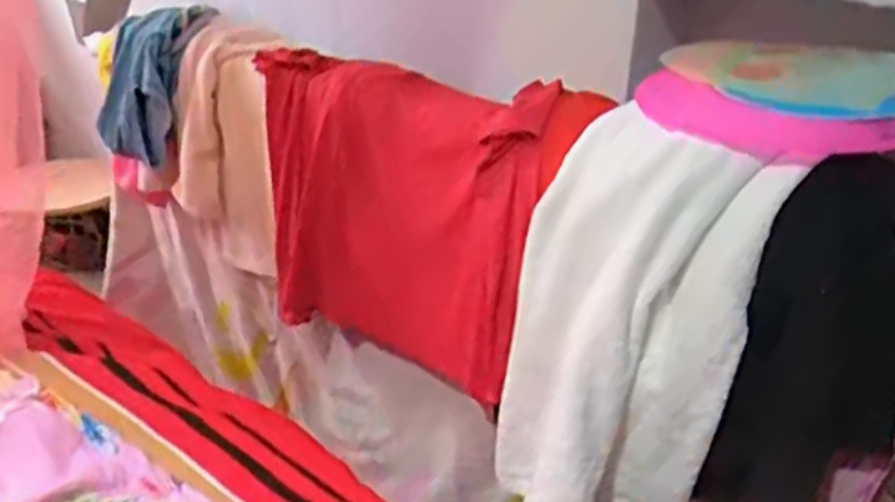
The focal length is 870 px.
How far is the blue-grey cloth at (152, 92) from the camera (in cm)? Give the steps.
Endpoints: (173, 6), (120, 156)
Physical size ~ 21.9 cm
Size in pixels = sqrt((173 - 120)**2 + (156 - 6)**2) = 159 px
Depth = focal length * physical size / size in pixels = 870 * 21.9 / 159 = 119.8 cm
